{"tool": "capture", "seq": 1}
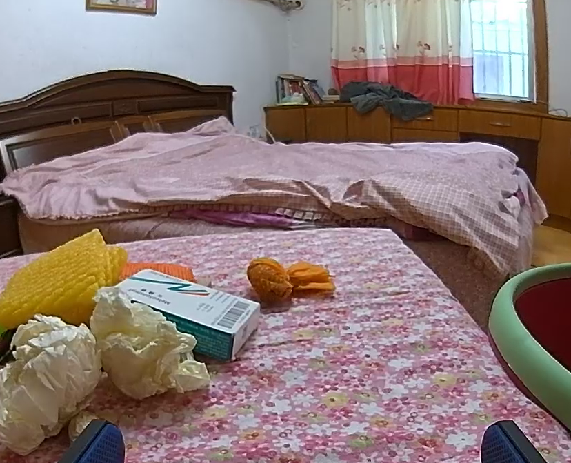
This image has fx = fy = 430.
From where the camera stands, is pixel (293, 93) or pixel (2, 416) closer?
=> pixel (2, 416)
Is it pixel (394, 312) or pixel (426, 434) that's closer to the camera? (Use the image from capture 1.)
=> pixel (426, 434)
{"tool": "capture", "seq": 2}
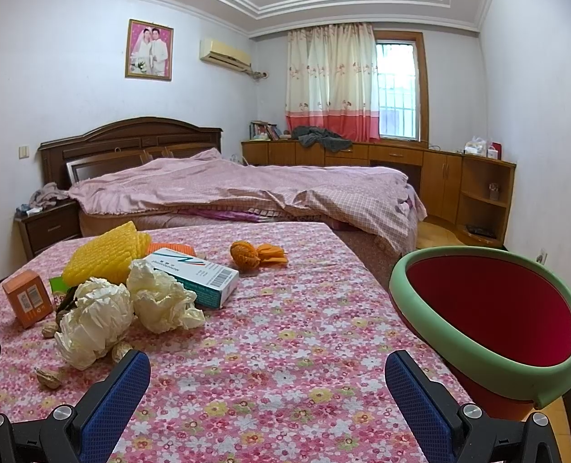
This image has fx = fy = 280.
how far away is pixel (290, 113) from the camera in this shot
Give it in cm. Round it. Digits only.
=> 356
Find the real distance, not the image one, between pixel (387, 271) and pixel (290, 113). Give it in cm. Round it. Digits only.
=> 330
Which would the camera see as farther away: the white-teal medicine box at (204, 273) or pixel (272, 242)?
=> pixel (272, 242)
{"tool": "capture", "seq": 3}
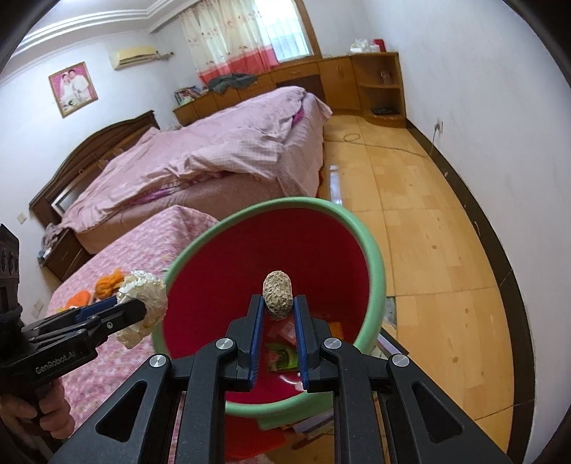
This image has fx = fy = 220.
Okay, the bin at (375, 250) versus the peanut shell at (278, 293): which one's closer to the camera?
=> peanut shell
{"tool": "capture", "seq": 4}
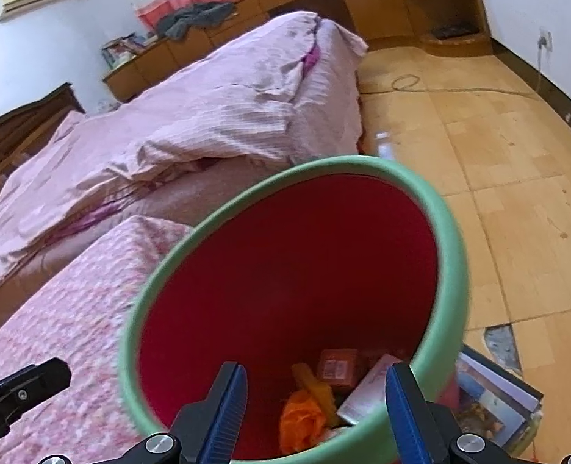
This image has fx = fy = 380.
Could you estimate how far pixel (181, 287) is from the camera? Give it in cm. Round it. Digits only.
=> 32
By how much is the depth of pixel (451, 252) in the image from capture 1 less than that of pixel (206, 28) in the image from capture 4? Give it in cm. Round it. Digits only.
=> 203
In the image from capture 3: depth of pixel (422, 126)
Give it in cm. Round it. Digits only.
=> 129
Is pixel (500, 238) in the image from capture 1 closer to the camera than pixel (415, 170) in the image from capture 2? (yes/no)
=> yes
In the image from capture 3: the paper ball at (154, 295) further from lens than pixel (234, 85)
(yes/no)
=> no
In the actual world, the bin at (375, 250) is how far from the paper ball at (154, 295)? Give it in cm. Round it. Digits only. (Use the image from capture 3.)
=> 19
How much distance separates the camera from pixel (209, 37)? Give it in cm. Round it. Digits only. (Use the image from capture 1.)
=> 304
